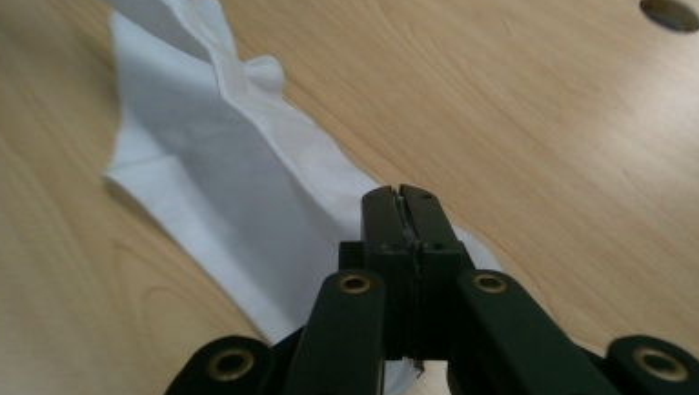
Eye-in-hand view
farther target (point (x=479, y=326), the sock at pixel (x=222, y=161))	sock at pixel (x=222, y=161)
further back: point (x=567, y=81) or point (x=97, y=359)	point (x=567, y=81)
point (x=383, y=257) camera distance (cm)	7.8
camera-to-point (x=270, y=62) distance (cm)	23.7
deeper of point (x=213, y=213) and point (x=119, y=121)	point (x=119, y=121)
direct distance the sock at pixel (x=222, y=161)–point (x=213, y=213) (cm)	2.6
